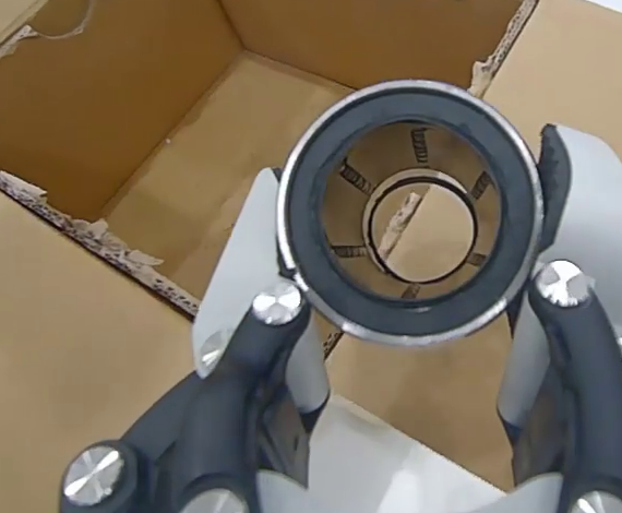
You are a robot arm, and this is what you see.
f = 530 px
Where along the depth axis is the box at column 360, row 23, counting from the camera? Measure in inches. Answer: 14.3 in
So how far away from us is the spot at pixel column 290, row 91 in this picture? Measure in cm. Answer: 47.1 cm
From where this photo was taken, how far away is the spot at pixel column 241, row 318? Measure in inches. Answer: 3.7 in
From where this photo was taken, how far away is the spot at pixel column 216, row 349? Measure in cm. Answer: 9.2 cm
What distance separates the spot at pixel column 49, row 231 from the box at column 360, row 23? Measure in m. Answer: 0.237 m
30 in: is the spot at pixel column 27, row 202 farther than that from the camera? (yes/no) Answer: No
